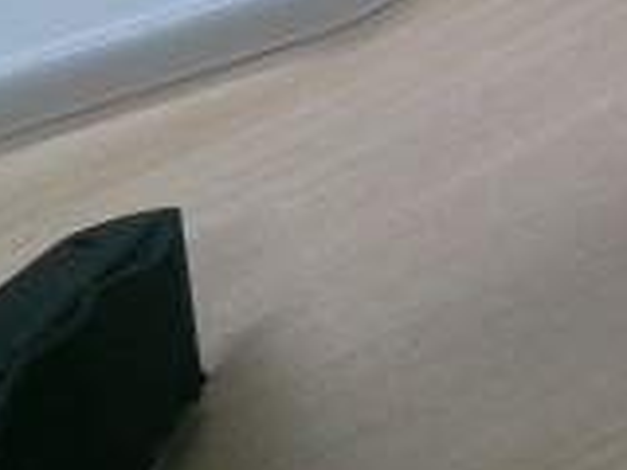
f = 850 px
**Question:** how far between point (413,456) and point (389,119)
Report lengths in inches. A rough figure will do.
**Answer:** approx. 2 in

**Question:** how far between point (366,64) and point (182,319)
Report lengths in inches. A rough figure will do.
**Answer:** approx. 2 in

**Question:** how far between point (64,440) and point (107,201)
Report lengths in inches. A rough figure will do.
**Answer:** approx. 2 in

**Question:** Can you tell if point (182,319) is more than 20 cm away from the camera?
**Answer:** no

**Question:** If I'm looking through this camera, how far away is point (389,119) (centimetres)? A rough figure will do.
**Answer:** approx. 12 cm

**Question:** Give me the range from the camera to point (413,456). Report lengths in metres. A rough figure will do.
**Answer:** approx. 0.10 m

